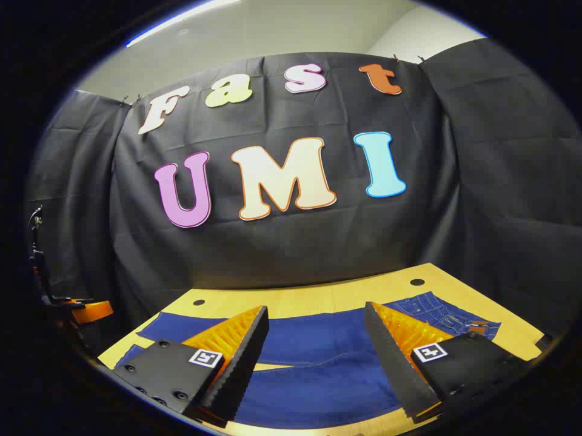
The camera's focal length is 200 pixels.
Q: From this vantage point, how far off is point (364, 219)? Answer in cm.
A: approximately 62.1 centimeters
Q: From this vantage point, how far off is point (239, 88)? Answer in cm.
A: approximately 63.8 centimeters
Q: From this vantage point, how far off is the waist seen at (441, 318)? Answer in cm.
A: approximately 28.9 centimeters
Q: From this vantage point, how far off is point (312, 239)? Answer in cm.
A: approximately 64.3 centimeters
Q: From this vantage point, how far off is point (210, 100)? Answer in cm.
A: approximately 64.6 centimeters
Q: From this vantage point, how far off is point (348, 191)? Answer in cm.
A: approximately 61.8 centimeters
